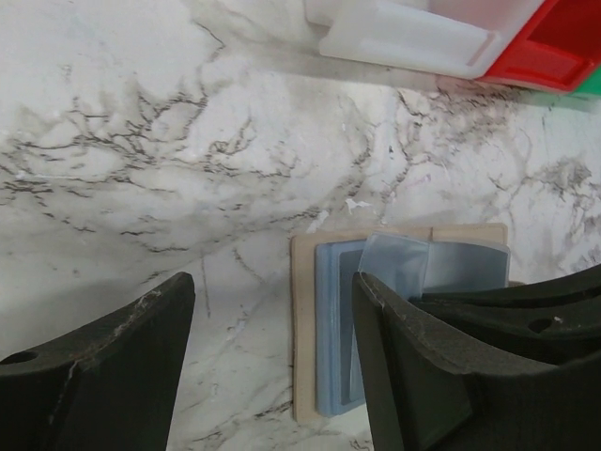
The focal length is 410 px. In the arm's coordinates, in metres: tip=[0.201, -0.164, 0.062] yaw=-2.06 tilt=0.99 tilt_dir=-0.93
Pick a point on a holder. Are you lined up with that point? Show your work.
Holder: pixel (305, 329)
Going straight down, the gripper lands at: (218, 269)
Offset right in the image ≈ 0.052 m
Offset up in the image ≈ -0.036 m
Image right, in the arm's axes = (cos(yaw), sin(yaw)) = (cos(-2.06), sin(-2.06)) = (-0.470, -0.883)
Image up, in the arm's axes = (-sin(yaw), cos(yaw)) = (0.883, -0.470)
Move = offset right × image right + offset up × image up = 0.052 × (-0.470, -0.883) + (-0.036) × (0.883, -0.470) = (-0.056, -0.029) m
Target = tip + move = (0.201, -0.164) + (-0.056, -0.029) = (0.145, -0.193) m
Distance to move = √((-0.056)² + (-0.029)²) = 0.063 m
Lined up (within 0.02 m)? 0.063 ≥ 0.02, so no
